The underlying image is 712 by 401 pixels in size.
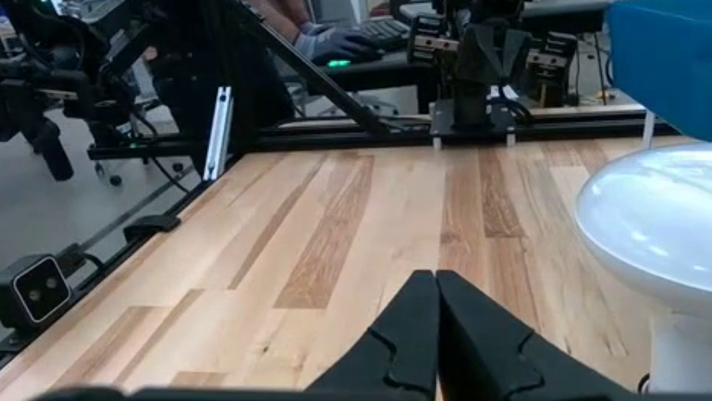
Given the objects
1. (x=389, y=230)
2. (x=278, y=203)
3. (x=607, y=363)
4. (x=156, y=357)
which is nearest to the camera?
(x=607, y=363)

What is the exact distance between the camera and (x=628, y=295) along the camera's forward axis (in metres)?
0.38

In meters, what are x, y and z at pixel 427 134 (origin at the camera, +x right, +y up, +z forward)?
(0.110, 0.100, 0.755)

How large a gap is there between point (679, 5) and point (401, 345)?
448mm

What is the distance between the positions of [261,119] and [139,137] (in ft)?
0.73

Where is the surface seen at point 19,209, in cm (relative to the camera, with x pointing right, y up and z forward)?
(-200.6, -5.5, 308.0)

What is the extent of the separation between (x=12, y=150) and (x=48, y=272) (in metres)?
4.58

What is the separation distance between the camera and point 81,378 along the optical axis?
36.6cm

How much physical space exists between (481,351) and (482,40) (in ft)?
1.61

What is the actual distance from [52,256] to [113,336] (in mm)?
94

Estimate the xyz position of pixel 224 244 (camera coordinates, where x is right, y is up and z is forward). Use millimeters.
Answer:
(-137, -47, 533)

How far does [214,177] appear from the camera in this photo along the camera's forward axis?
72.3cm

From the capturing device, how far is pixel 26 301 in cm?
41.0

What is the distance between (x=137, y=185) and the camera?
3293 millimetres

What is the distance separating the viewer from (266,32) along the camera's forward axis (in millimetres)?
732

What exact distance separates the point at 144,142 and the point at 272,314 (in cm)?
59.0

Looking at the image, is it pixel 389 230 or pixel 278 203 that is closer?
pixel 389 230

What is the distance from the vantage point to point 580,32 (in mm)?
1103

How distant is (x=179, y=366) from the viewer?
1.198ft

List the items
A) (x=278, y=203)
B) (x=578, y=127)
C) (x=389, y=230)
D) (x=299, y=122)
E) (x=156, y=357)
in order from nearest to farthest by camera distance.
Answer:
1. (x=156, y=357)
2. (x=389, y=230)
3. (x=278, y=203)
4. (x=578, y=127)
5. (x=299, y=122)

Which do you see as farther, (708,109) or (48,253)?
(48,253)

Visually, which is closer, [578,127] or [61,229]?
[578,127]

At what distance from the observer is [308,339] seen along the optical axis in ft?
1.23
